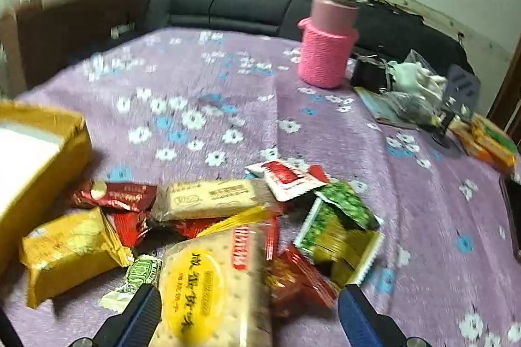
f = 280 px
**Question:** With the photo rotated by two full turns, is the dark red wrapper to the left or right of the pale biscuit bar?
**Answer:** left

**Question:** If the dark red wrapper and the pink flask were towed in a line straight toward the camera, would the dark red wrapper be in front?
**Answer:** yes

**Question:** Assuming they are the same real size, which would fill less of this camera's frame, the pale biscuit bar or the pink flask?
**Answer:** the pink flask

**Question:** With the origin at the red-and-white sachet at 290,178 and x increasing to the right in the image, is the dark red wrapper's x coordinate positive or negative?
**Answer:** negative

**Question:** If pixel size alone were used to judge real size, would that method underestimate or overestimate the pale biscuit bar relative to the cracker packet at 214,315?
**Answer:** underestimate

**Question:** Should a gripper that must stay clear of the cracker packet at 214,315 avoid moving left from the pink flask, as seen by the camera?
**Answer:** yes

